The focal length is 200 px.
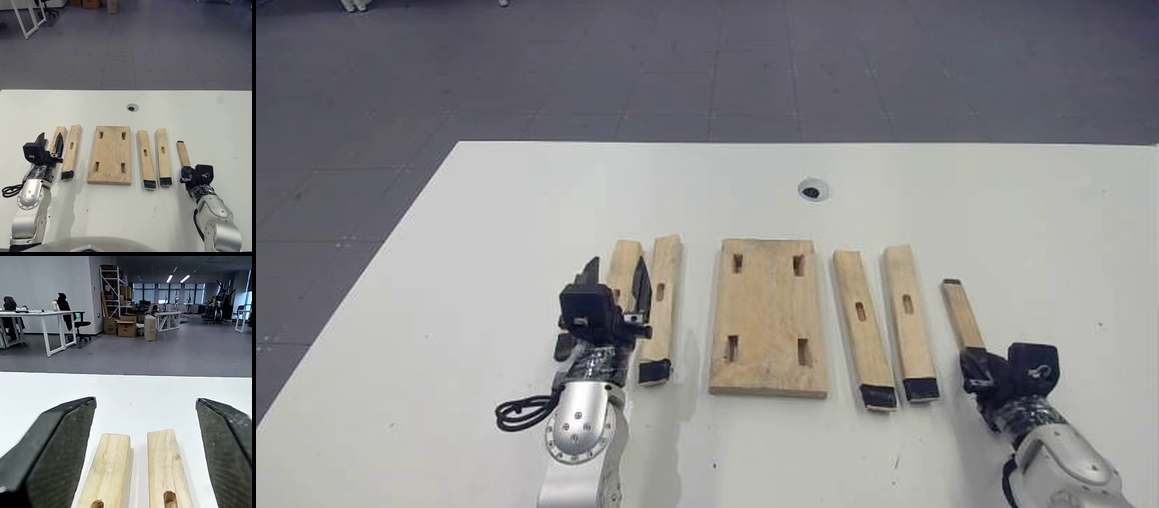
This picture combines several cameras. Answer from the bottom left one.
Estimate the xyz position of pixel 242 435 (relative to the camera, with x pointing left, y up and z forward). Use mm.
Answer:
(-36, -17, 58)

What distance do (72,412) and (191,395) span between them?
13.58 inches

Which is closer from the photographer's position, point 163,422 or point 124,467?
point 124,467

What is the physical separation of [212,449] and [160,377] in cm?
41.2

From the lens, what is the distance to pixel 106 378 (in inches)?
19.21

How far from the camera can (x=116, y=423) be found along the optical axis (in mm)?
308

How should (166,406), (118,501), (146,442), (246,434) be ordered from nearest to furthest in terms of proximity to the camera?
(246,434) < (118,501) < (146,442) < (166,406)

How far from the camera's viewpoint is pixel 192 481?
0.198 meters

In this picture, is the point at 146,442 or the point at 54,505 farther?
the point at 146,442

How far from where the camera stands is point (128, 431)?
0.942ft

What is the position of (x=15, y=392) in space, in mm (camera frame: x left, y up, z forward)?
(217, -22, 429)

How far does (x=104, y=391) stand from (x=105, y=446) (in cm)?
20.2

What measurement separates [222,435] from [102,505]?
137 millimetres

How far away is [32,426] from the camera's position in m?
0.069

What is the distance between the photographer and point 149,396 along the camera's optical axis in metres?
0.392

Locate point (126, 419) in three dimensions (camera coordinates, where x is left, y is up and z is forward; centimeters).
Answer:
(-0.1, -6.0, 31.7)

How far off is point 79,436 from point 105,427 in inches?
8.77

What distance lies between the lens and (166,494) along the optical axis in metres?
0.166

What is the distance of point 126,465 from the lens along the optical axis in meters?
0.203

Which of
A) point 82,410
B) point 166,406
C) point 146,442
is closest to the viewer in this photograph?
point 82,410

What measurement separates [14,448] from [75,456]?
0.022 metres

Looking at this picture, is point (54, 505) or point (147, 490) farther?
point (147, 490)

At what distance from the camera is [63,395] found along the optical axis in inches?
16.09
